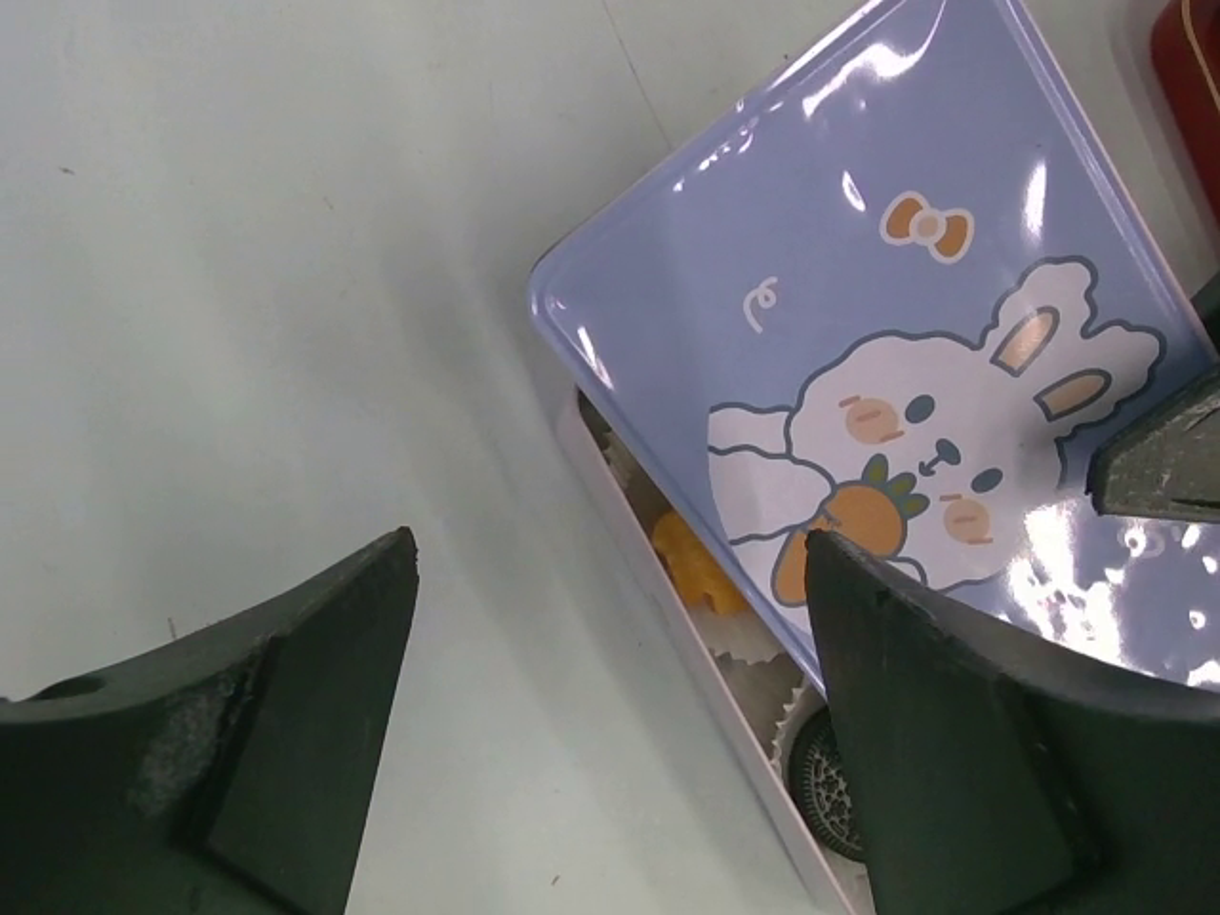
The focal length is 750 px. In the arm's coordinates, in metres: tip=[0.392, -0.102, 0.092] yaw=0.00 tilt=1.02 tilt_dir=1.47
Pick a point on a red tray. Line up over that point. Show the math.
Red tray: pixel (1184, 81)
Where the gripper would land: (571, 555)
Offset right in the picture ~ 0.222 m
Offset up in the picture ~ 0.168 m
Picture right, in the arm's axes = (cos(yaw), sin(yaw)) = (cos(0.00), sin(0.00)) = (1.000, 0.000)
Picture up, in the arm's axes = (-sin(yaw), cos(yaw)) = (0.000, 1.000)
Move = offset right * picture right + offset up * picture up = 0.222 * (1.000, 0.000) + 0.168 * (0.000, 1.000) = (0.222, 0.168) m
Goal = tip + move = (0.392, -0.102) + (0.222, 0.168) = (0.614, 0.066) m
Length of the move = sqrt(0.222**2 + 0.168**2) = 0.278 m
Lined up to begin with (within 0.02 m)? 0.278 >= 0.02, so no
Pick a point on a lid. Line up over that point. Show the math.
Lid: pixel (870, 319)
Where the gripper would land: (571, 555)
Offset right in the picture ~ 0.059 m
Offset up in the picture ~ 0.050 m
Picture right, in the arm's axes = (cos(yaw), sin(yaw)) = (cos(0.00), sin(0.00)) = (1.000, 0.000)
Picture up, in the arm's axes = (-sin(yaw), cos(yaw)) = (0.000, 1.000)
Move = offset right * picture right + offset up * picture up = 0.059 * (1.000, 0.000) + 0.050 * (0.000, 1.000) = (0.059, 0.050) m
Goal = tip + move = (0.392, -0.102) + (0.059, 0.050) = (0.451, -0.052) m
Length of the move = sqrt(0.059**2 + 0.050**2) = 0.077 m
Lined up to begin with (within 0.02 m)? 0.077 >= 0.02, so no
